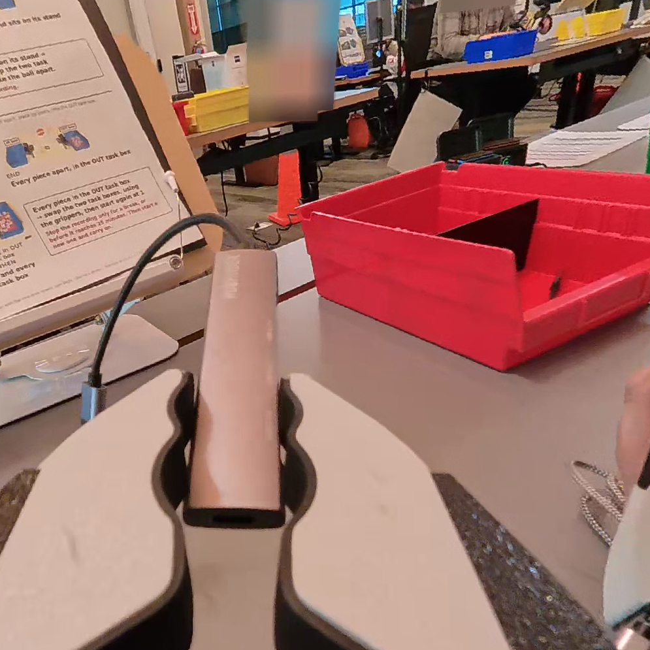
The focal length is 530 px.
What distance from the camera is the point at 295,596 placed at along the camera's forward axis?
0.066m

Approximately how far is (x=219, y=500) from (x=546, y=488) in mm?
281

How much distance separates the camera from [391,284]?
0.529 metres

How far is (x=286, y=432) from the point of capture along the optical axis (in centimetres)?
12.1

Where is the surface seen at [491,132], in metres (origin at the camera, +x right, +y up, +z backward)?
(0.251, 0.290, -0.989)

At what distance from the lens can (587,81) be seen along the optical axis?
4.066 m

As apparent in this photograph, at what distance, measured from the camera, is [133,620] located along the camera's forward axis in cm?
5.8

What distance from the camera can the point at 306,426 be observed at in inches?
4.09

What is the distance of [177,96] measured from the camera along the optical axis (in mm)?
3405

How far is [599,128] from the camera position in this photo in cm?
125.9

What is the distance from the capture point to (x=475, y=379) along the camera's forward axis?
453mm

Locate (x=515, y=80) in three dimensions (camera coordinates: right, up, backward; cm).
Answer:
(100.9, 130.2, -354.4)

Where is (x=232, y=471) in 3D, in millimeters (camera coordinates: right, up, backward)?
(-21, -33, -111)
